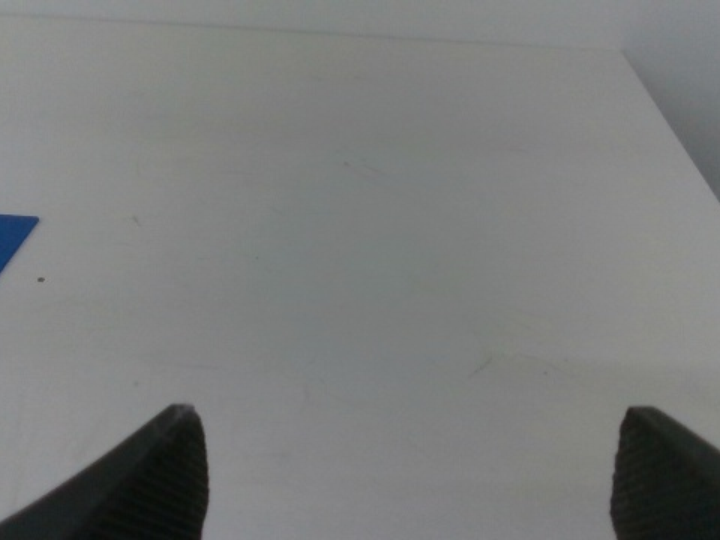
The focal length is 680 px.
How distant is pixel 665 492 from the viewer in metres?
0.098

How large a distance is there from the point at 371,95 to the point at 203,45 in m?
0.165

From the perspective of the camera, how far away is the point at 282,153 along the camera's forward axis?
45.0 cm

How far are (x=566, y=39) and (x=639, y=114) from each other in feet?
0.440

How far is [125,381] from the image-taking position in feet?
0.965

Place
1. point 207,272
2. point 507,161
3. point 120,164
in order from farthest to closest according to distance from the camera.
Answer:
point 507,161, point 120,164, point 207,272

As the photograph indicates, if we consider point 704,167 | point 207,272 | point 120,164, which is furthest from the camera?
point 704,167

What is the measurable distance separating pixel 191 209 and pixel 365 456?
0.194 meters

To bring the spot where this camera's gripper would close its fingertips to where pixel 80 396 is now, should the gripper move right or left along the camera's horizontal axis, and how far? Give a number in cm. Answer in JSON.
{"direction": "left", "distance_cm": 12.6}

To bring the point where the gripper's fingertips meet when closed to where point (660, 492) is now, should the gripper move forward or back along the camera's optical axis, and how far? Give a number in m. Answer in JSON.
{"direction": "back", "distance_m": 0.019}

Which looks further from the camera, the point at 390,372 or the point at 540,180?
the point at 540,180

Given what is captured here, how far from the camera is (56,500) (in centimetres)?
8.5

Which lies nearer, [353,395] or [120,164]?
[353,395]

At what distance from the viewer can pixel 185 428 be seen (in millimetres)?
108

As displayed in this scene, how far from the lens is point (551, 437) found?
0.281m

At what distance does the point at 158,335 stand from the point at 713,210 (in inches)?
13.35

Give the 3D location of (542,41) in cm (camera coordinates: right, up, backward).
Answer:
(16.7, 21.0, -62.4)

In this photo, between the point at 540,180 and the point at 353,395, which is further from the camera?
the point at 540,180

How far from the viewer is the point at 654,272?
371 mm

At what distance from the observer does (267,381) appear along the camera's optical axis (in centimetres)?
29.7

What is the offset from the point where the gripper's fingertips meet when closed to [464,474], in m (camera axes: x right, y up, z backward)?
(0.032, -0.048, -0.146)

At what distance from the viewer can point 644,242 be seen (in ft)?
1.287

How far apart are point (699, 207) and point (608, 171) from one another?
0.061 metres

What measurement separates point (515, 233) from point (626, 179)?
107 millimetres

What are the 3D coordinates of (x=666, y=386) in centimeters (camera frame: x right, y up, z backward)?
(13.9, -5.3, -30.7)

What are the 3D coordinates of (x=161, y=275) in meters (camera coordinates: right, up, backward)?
(-0.102, -0.003, -0.348)

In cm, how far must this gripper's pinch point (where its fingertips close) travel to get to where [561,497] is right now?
16.6
